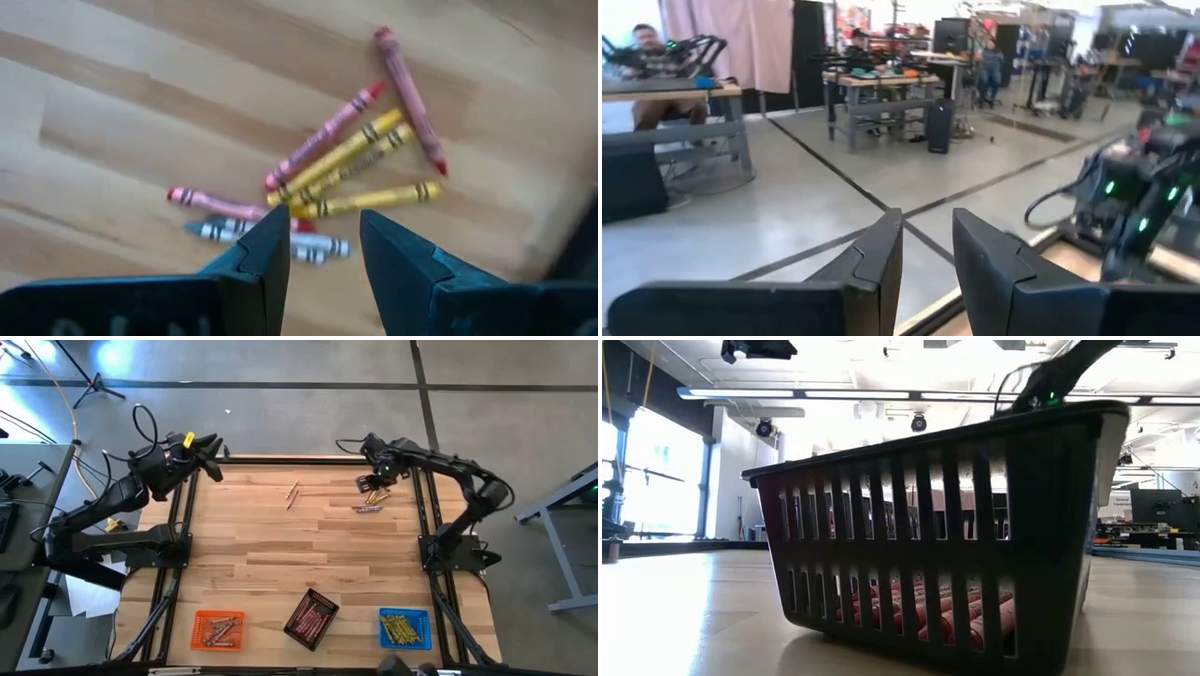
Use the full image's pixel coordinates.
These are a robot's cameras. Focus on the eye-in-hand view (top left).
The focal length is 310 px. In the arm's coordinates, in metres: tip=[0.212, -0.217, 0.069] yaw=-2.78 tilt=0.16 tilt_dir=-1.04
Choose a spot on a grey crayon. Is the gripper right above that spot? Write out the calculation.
Grey crayon: pixel (312, 255)
Spot straight below the gripper: (325, 175)
Offset right in the picture ~ -0.007 m
Offset up in the picture ~ -0.053 m
Picture right, in the arm's axes = (cos(yaw), sin(yaw)) = (cos(-2.78), sin(-2.78)) = (-0.935, -0.354)
Picture up, in the arm's axes = (-sin(yaw), cos(yaw)) = (0.354, -0.935)
Move = offset right * picture right + offset up * picture up = -0.007 * (-0.935, -0.354) + (-0.053) * (0.354, -0.935) = (-0.012, 0.052) m
Goal = tip + move = (0.212, -0.217) + (-0.012, 0.052) = (0.200, -0.165) m
Distance to move = sqrt((-0.012)**2 + 0.052**2) = 0.053 m
Lined up (within 0.02 m)? 0.053 >= 0.02, so no
